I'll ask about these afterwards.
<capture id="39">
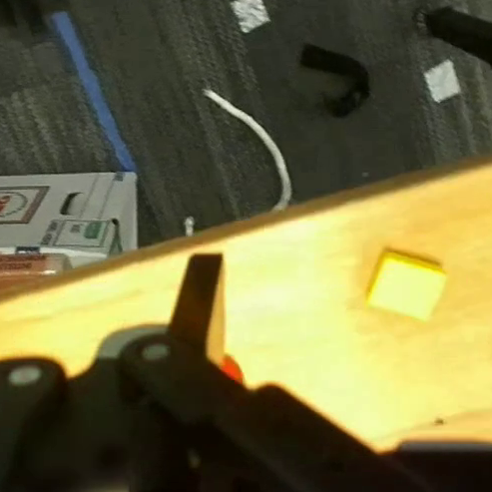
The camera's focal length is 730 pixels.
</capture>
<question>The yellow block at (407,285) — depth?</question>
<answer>~36.8 cm</answer>
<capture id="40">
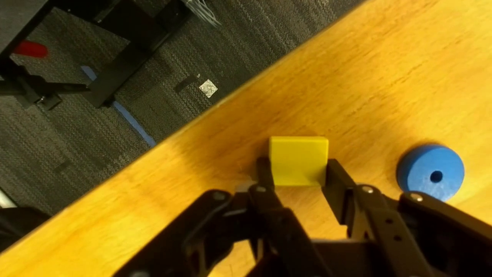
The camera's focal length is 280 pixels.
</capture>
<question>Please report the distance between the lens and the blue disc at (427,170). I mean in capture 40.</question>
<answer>~16.7 cm</answer>
